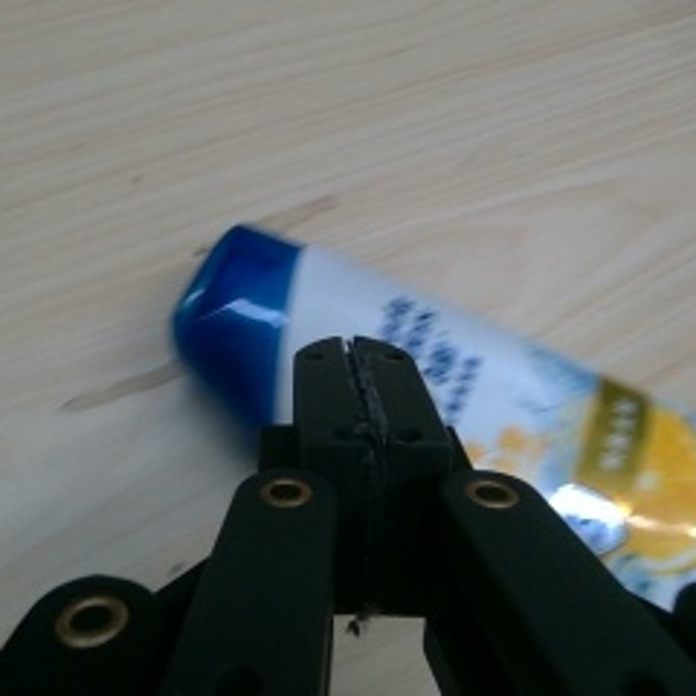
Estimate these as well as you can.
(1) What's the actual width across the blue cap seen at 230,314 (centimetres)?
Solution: Something like 2.7 cm.
